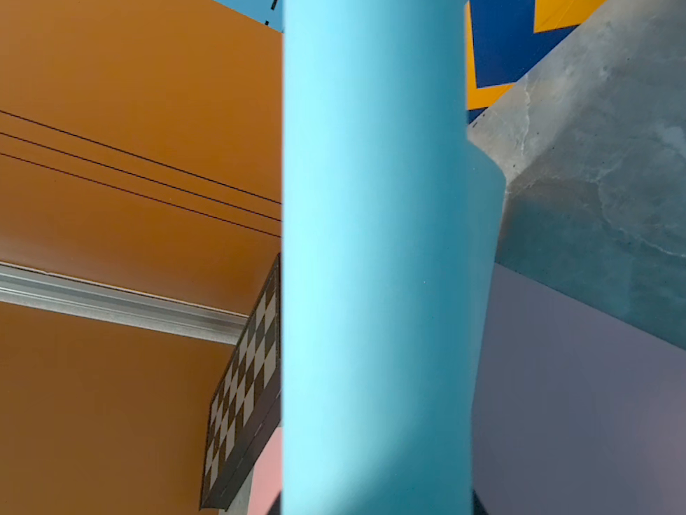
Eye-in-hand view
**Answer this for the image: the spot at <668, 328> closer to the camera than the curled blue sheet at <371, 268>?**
no

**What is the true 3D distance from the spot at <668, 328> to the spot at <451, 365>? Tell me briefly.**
Roughly 0.156 m in a straight line.

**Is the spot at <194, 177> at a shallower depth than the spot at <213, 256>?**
yes

